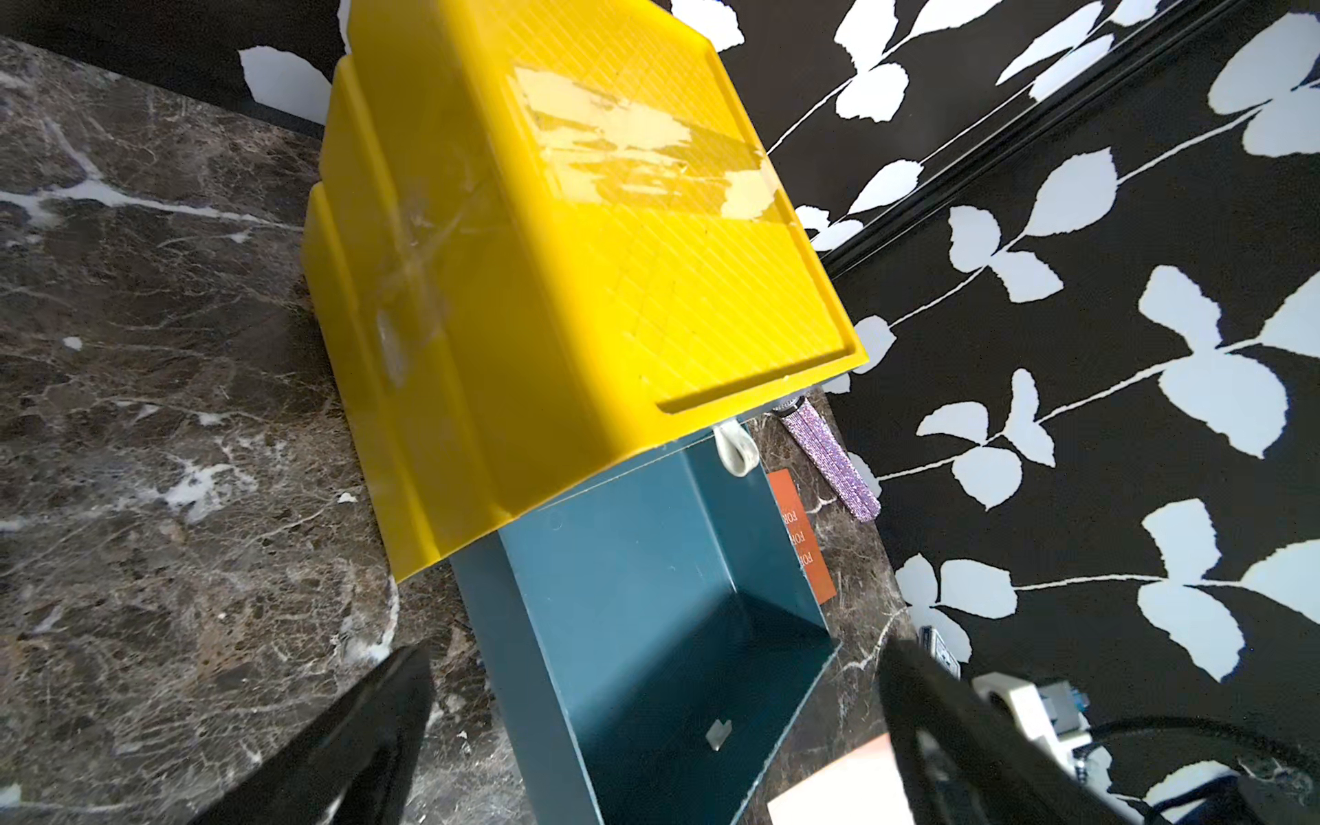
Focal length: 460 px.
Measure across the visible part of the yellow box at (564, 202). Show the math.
Actual size ≈ 26.5 cm
Opposite edges: (318, 318), (746, 117)
Size in pixels = sqrt((746 - 318)^2 + (318 - 117)^2) = 473 px
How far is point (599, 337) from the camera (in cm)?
12.4
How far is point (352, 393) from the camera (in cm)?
25.4
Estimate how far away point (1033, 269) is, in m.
0.601
